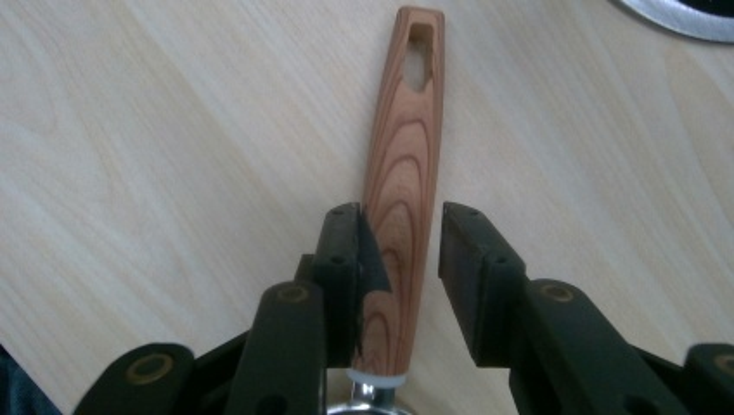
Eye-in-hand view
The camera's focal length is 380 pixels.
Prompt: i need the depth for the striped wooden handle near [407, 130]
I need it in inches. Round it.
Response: 5 inches from the camera.

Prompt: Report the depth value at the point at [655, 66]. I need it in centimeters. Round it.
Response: Around 13 centimeters.

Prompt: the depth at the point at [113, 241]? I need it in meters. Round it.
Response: Looks like 0.13 meters.

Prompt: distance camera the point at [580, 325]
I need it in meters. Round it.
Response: The point at [580, 325] sits about 0.06 meters away.

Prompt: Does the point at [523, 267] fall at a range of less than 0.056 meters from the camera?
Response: no

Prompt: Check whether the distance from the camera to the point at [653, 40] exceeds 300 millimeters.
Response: no

